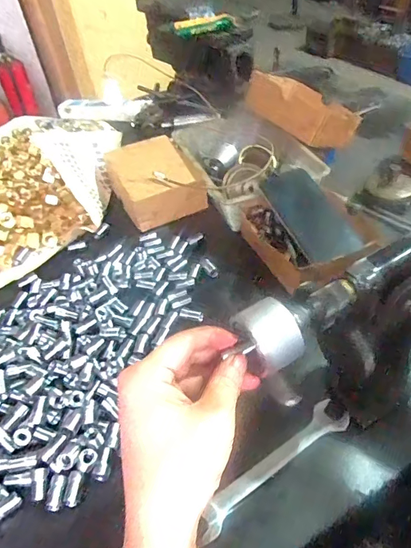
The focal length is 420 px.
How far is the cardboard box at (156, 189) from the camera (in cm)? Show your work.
Opposite edges: (117, 198), (199, 168)
Real size across the line of sight: about 14.0 cm
Size in the image = sqrt((199 - 117)^2 + (198 - 168)^2) = 87 px
Depth = focal length * real size / size in the image = 420 * 14.0 / 87 = 67.6 cm
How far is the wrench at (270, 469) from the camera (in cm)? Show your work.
Opposite edges: (197, 541), (347, 414)
Real size across the line of sight: about 17.7 cm
Size in the image = sqrt((347 - 197)^2 + (541 - 414)^2) = 197 px
Depth = focal length * real size / size in the image = 420 * 17.7 / 197 = 37.7 cm
